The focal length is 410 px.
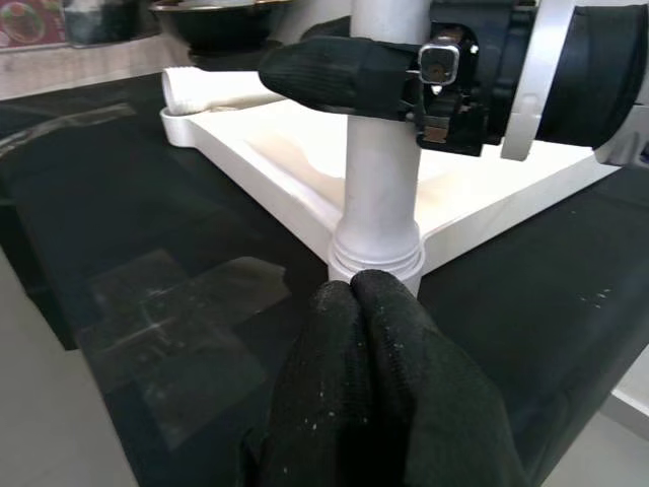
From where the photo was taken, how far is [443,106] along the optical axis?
13.2 cm

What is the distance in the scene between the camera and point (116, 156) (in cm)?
39.1

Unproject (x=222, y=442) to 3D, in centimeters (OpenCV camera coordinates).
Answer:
(-4.4, 7.5, 16.0)

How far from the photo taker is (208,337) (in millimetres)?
206

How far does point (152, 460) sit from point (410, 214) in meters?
0.143

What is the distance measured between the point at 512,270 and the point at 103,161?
36.2cm

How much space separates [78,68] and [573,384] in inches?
42.87

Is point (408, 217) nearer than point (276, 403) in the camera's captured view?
No

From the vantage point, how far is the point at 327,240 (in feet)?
0.795

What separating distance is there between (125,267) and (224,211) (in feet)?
0.265

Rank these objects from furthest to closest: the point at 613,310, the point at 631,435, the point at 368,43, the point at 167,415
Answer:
the point at 631,435 > the point at 613,310 > the point at 167,415 > the point at 368,43

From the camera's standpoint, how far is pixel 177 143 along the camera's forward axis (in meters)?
0.405

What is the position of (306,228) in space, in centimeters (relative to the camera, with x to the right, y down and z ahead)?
(-1.7, -1.3, 26.1)

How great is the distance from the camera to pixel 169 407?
0.173 meters

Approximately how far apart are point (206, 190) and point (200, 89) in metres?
0.123

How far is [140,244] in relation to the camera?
274 mm

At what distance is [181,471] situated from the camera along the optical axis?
151mm

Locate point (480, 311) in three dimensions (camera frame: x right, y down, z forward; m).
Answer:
(0.078, 0.033, 0.220)

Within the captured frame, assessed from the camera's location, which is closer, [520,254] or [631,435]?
[520,254]

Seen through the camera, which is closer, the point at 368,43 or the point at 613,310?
the point at 368,43

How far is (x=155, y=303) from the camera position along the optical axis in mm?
227

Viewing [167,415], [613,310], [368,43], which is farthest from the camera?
[613,310]

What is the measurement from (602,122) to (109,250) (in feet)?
0.901
